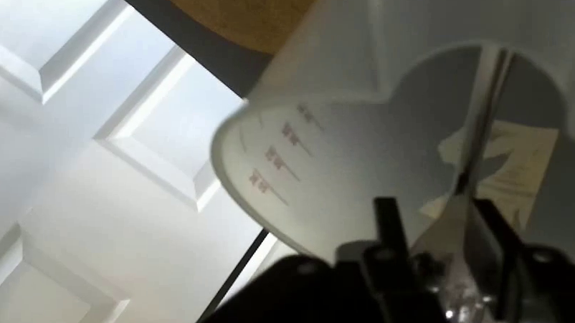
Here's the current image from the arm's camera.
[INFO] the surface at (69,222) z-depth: 0.90 metres
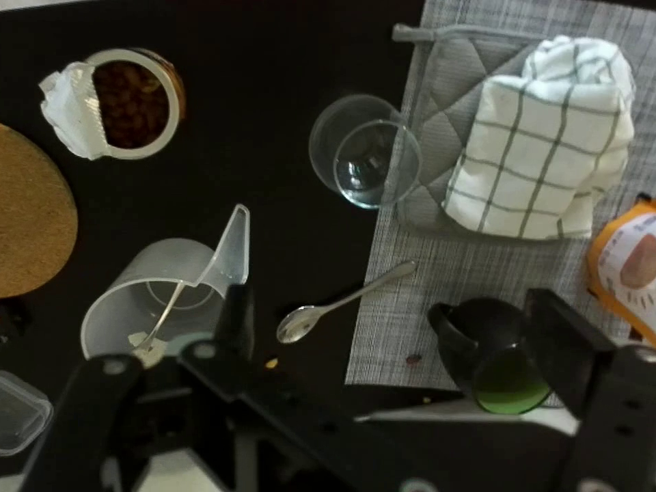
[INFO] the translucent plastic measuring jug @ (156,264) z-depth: 0.43 metres
